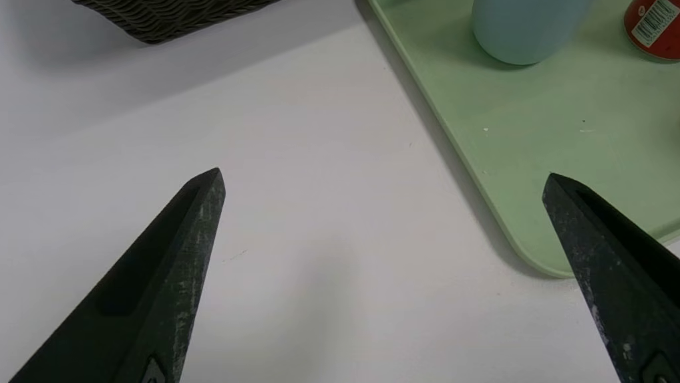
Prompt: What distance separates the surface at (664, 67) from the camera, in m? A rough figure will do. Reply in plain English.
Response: The surface at (664, 67) sits 0.28 m from the camera.

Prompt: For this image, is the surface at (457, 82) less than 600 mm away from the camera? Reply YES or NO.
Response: YES

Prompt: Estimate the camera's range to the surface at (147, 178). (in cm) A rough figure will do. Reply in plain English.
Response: The surface at (147, 178) sits 28 cm from the camera.

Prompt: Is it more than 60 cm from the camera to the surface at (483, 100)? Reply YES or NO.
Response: NO

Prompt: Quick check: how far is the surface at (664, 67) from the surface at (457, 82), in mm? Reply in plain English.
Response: Measured in 3D, the distance from the surface at (664, 67) to the surface at (457, 82) is 139 mm.

